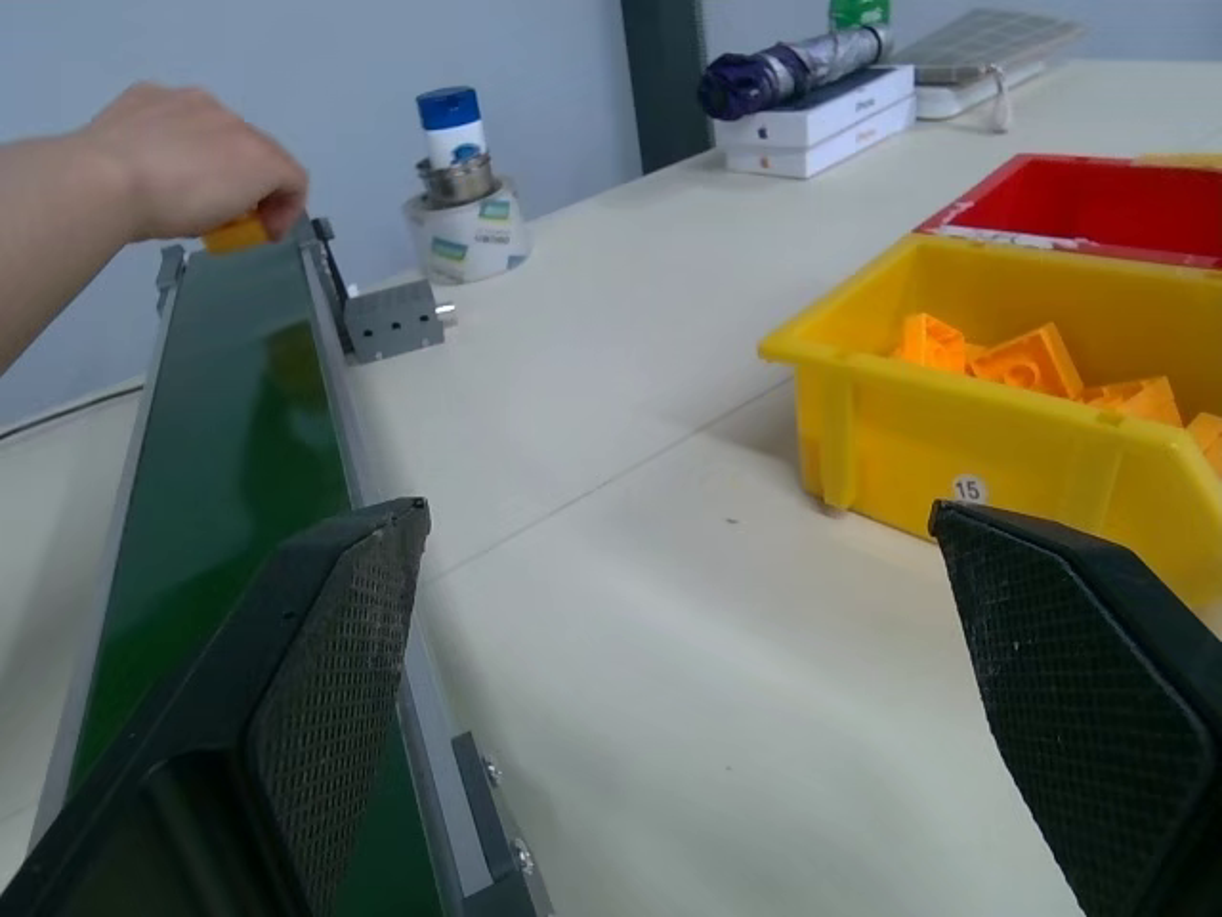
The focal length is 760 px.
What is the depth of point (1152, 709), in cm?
6.1
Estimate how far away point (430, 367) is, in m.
0.490
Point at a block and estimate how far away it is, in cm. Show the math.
Position in the image: (239, 234)
Opposite edges: (207, 250), (263, 225)
Span in the image = sqrt((263 - 207)^2 + (250 - 225)^2) = 61 px
Real span: about 3.2 cm
Depth = focal length * real span / span in the image = 760 * 3.2 / 61 = 39.9 cm
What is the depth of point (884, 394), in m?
0.260
